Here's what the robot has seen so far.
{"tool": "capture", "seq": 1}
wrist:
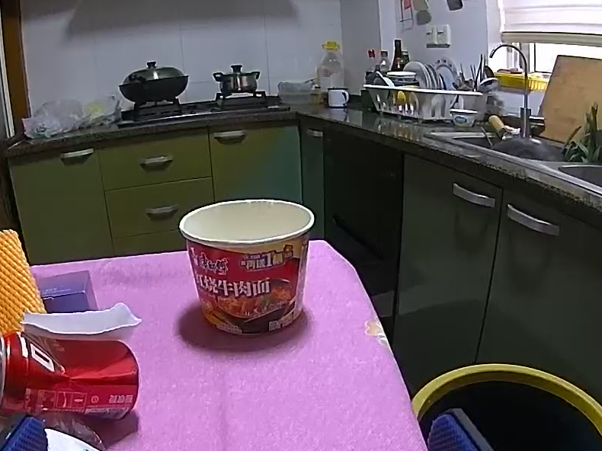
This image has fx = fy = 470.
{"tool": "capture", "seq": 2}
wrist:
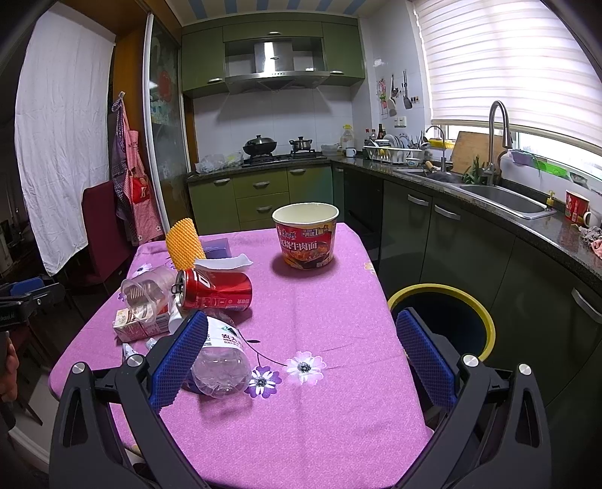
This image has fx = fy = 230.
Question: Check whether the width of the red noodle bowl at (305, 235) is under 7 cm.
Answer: no

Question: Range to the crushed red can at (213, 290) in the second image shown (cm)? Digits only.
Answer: 30.2

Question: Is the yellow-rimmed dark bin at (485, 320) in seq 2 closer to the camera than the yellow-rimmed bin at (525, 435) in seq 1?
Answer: yes

